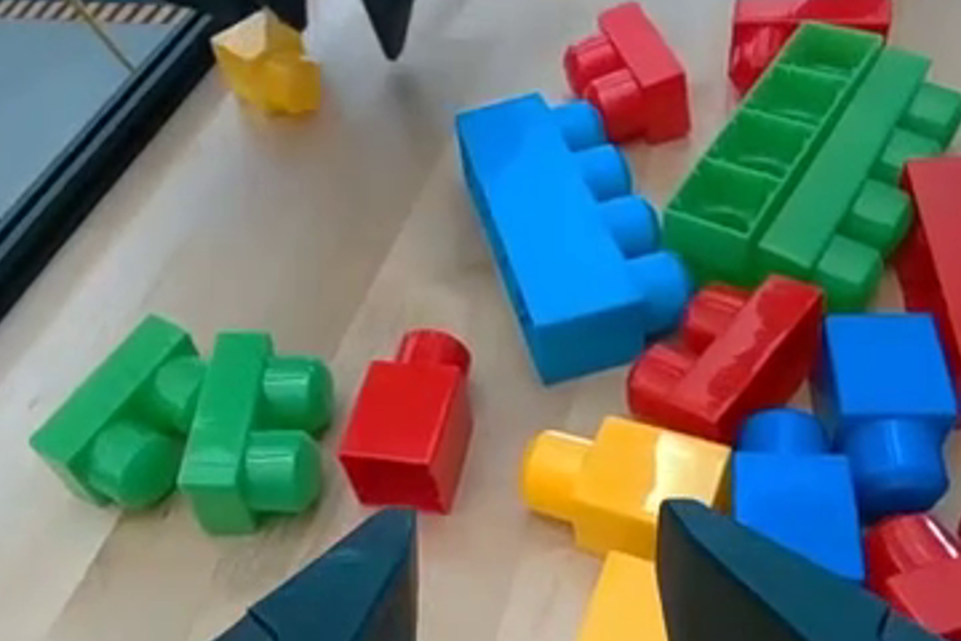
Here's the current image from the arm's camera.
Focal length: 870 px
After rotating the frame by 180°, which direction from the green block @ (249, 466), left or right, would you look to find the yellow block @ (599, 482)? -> Left.
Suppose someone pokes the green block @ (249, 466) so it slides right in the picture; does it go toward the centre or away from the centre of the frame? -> Toward the centre.
